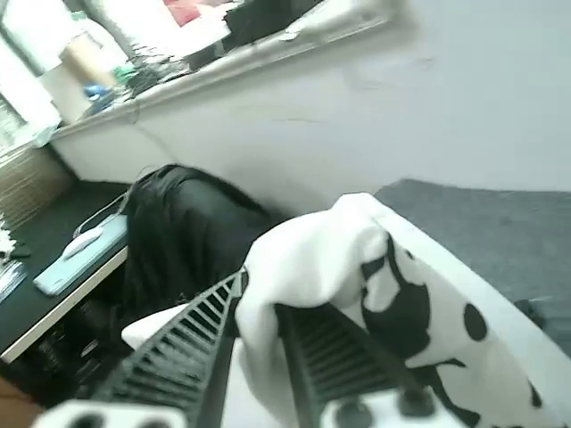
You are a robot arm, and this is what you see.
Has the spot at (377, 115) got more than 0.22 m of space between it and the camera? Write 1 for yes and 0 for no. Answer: 1
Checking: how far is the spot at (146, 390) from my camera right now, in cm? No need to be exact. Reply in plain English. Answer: In camera coordinates, the spot at (146, 390) has a depth of 8 cm.
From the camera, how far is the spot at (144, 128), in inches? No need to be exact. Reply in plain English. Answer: From the lens, the spot at (144, 128) is about 42 in away.
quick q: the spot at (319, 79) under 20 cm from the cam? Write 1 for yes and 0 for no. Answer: 0
